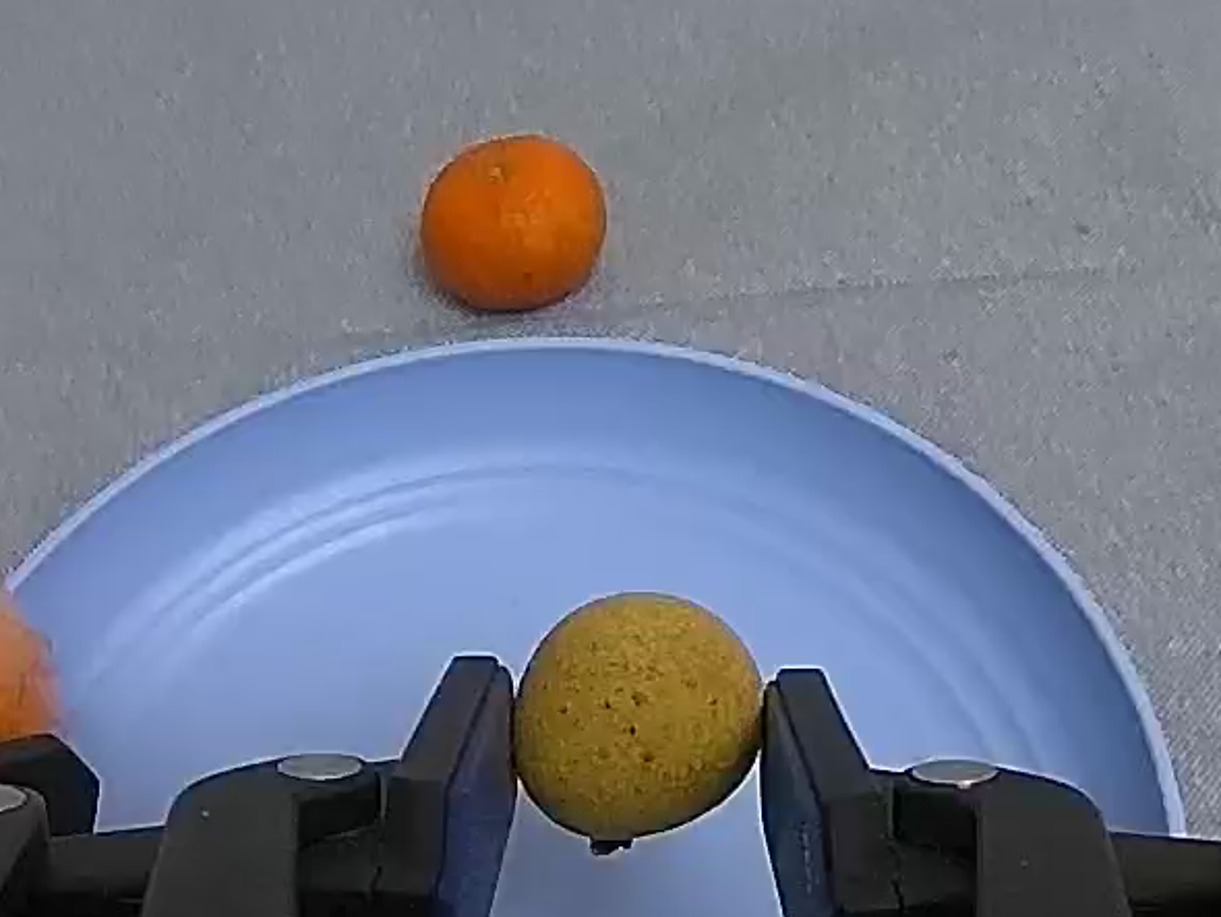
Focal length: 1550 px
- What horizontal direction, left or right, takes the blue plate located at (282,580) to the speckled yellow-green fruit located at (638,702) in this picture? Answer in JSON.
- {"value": "right"}
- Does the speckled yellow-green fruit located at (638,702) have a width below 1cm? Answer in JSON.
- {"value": false}
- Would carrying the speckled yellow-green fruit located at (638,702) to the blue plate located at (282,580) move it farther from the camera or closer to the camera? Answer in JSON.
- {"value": "farther"}
